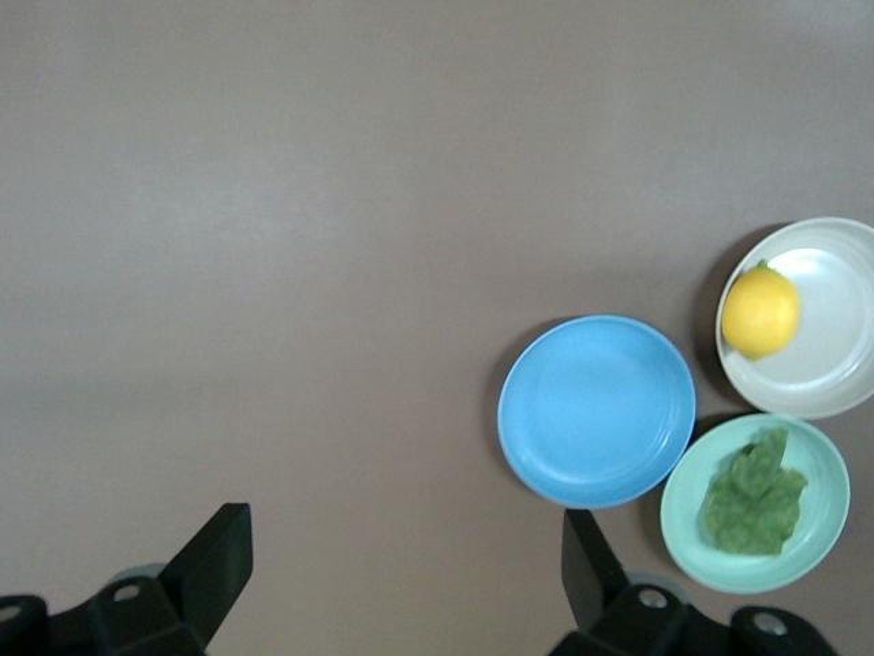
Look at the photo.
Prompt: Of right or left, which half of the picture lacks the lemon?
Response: left

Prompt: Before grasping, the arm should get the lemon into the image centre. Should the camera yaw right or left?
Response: right

